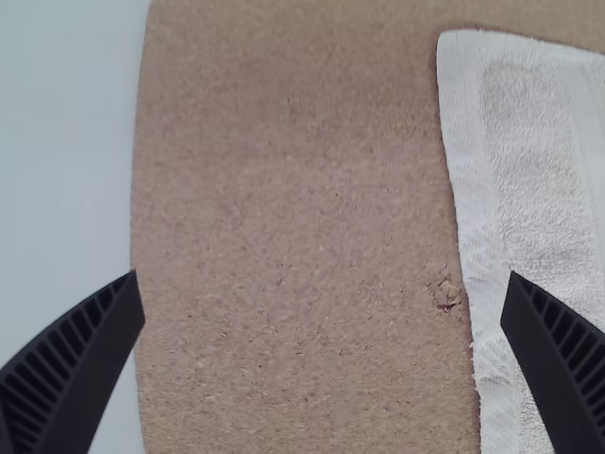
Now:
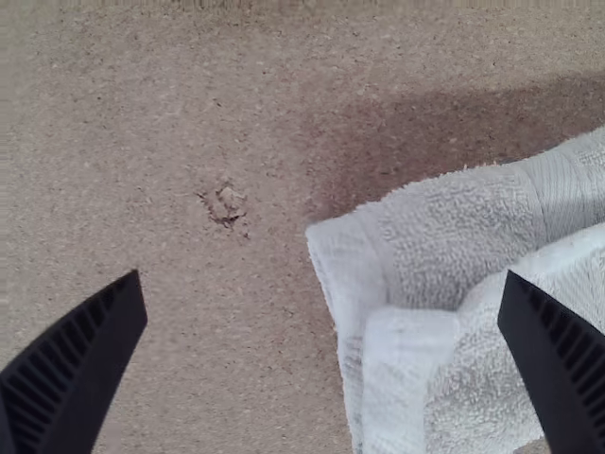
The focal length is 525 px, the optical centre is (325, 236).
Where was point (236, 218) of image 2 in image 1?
[453, 305]
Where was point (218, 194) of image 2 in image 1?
[439, 285]
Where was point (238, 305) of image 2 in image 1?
[449, 376]
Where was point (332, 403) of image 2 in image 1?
out of view
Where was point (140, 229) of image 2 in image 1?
[371, 309]
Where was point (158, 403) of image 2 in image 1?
out of view
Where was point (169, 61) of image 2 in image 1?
[402, 172]
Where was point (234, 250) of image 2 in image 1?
[450, 330]
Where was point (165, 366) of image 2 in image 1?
[376, 431]
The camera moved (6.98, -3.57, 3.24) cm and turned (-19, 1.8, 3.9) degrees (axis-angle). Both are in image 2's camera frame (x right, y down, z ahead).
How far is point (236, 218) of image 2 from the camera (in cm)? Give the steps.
Same point in image 1: (453, 305)
Lens distortion: small
Without the rotation = (453, 305) rotated by (19, -1.8, -3.9) degrees = (436, 121)
Shift in x = 436 − 236 = 200 px
Pixels from centre = 436 − 325 = 111 px
Depth = (focal length × move right − pixels from centre × move ahead) ÷ shift = (525 × 6.98 − 111 × 3.24) ÷ 200 = (3664.5 − 359.64) ÷ 200 = 3304.86 ÷ 200 = 16.5 cm
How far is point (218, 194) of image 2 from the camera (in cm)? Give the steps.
Same point in image 1: (439, 285)
Lens distortion: small
Without the rotation = (439, 285) rotated by (19, -1.8, -3.9) degrees = (422, 101)
Shift in x = 422 − 218 = 204 px
Pixels from centre = 422 − 325 = 97 px
Depth = (focal length × move right − pixels from centre × move ahead) ÷ shift = (525 × 6.98 − 97 × 3.24) ÷ 204 = (3664.5 − 314.28) ÷ 204 = 3350.22 ÷ 204 = 16.4 cm
